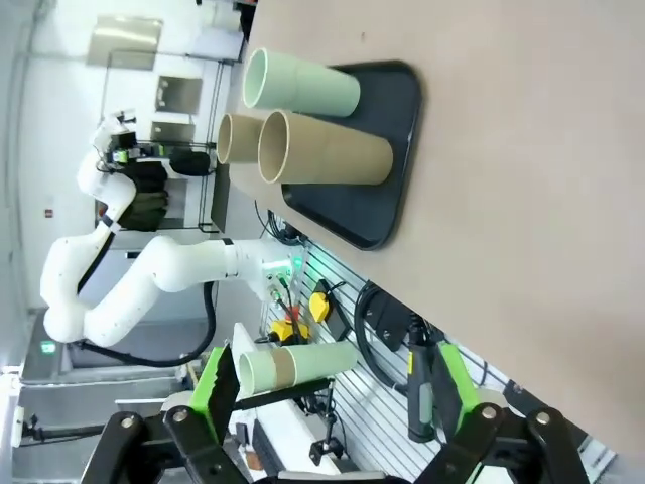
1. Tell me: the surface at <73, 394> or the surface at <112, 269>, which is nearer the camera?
The surface at <73, 394>.
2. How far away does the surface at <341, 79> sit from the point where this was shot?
0.493m.
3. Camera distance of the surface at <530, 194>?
0.303m.
